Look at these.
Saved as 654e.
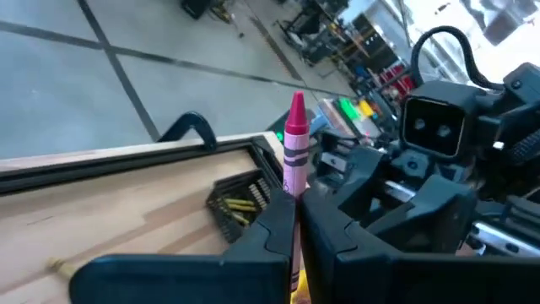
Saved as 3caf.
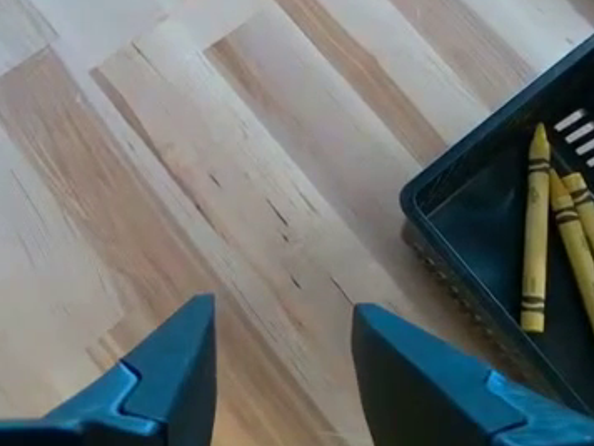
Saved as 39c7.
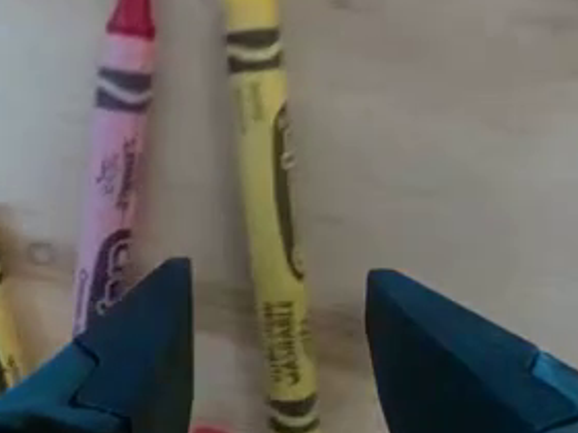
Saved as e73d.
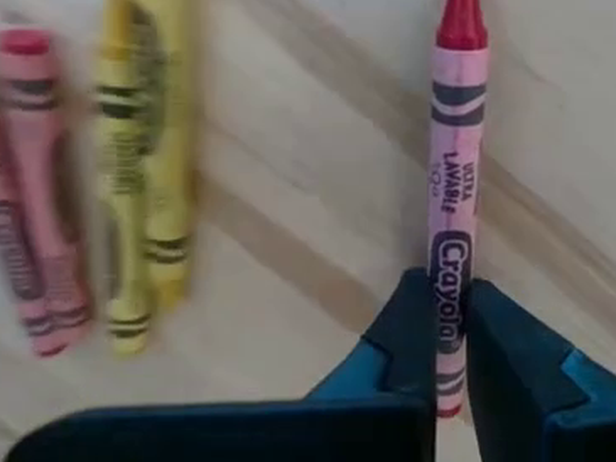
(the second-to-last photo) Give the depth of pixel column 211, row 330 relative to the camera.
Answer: 4.8in.
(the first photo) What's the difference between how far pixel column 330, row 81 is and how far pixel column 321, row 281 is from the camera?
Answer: 222.3in.
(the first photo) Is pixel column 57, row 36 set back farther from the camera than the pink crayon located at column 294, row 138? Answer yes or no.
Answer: Yes.
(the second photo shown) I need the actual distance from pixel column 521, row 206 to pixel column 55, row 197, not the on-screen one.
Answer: 7.9in.
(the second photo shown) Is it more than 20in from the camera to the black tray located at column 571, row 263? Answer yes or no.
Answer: No.
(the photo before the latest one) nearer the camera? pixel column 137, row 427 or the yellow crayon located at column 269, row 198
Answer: Pixel column 137, row 427.
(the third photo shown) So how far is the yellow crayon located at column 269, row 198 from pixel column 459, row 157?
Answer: 1.3in.
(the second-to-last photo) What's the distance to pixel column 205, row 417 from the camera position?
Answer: 4.9in.
